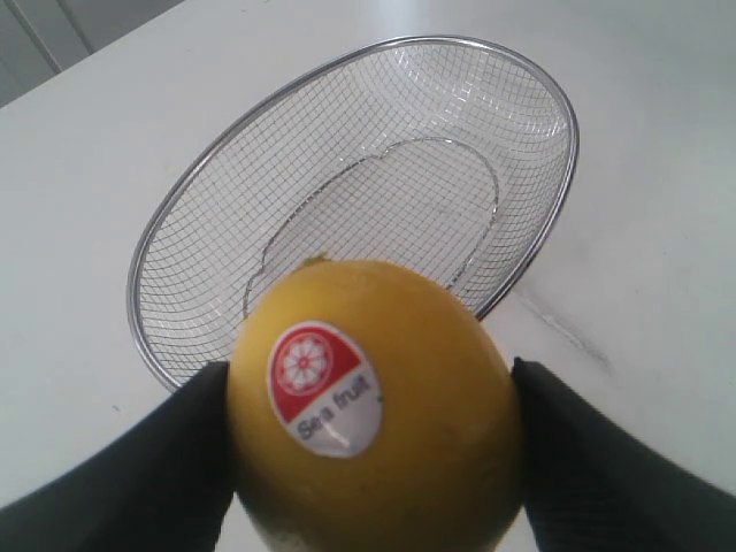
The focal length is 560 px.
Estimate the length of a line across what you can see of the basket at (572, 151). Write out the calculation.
True size: about 30.4 cm
Edges: (134, 250), (579, 145)
Size in the image = sqrt((579 - 134)^2 + (250 - 145)^2) = 457 px
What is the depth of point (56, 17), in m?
0.830
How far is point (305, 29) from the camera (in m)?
0.563
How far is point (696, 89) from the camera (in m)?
0.439
